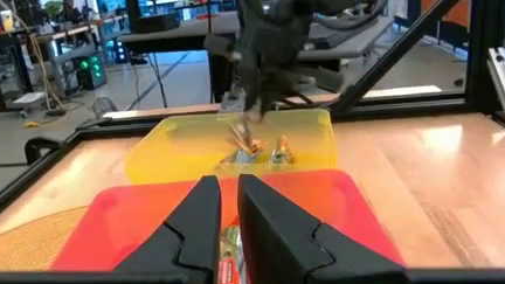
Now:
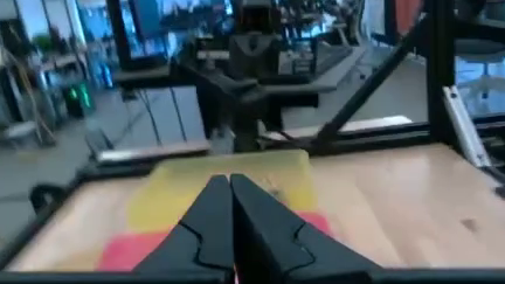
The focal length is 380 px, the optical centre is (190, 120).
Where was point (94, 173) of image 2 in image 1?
[92, 129]
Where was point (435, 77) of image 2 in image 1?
[480, 37]
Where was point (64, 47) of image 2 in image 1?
[77, 16]
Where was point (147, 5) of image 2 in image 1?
out of view
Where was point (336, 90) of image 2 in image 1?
[359, 57]
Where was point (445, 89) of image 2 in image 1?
[491, 51]
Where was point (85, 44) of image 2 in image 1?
[98, 16]
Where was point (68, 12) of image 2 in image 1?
out of view
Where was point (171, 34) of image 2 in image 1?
out of view
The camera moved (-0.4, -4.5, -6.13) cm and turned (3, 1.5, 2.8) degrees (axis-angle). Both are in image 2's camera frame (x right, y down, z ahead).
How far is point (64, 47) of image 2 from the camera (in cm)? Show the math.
Same point in image 1: (77, 16)
Lens distortion: small
Corrected for the turn = (77, 16) rotated by (-3, -1.5, -2.8) degrees = (63, 42)
Shift in y = 42 - 47 = -5 px, too small to triangulate
Estimated depth ~ 498.5 cm
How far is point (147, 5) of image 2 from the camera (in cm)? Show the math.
Same point in image 1: out of view, so can't triangulate
Estimated depth ~ 122.1 cm
